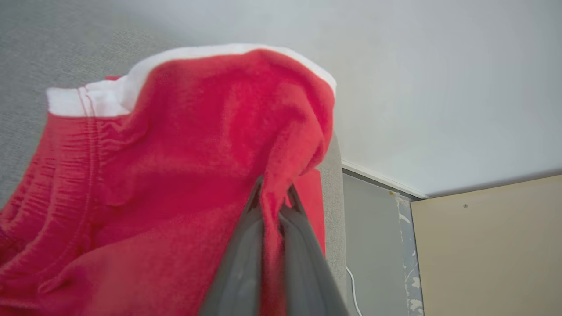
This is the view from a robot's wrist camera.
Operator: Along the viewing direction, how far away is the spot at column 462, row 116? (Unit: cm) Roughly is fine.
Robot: about 45 cm
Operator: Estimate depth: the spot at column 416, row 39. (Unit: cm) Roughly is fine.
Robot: about 33 cm
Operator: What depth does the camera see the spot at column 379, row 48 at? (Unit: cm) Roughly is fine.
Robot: about 35 cm
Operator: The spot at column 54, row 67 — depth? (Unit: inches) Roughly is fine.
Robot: about 6 in
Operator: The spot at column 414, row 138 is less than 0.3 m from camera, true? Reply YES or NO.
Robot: NO
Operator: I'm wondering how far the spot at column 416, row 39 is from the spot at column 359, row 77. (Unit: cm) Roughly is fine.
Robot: about 10 cm
